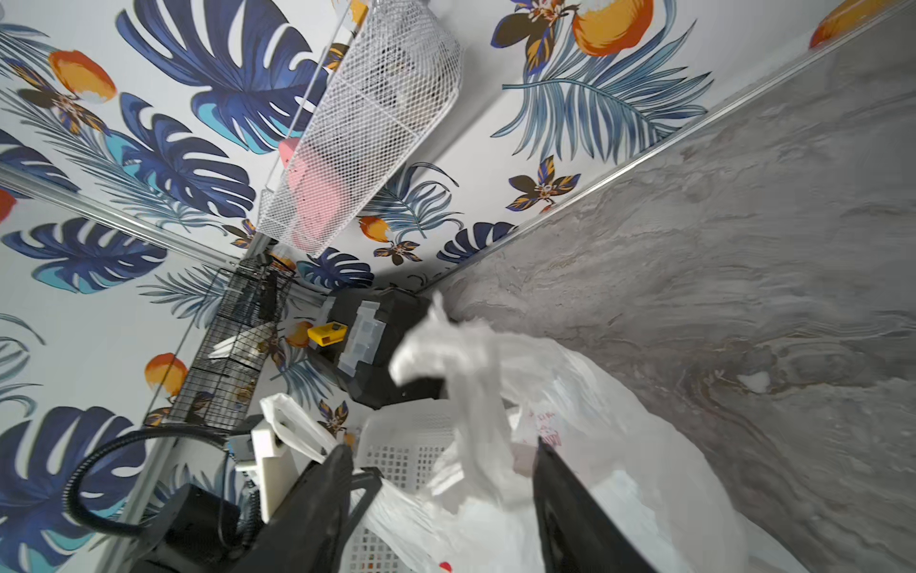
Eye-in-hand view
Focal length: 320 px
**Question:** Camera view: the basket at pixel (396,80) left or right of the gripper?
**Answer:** Left

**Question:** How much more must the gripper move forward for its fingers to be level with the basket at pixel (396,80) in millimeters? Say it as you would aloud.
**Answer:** Three hundred sixty-five millimetres

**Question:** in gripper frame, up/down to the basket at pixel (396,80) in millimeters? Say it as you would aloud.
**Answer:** Up one hundred fifteen millimetres

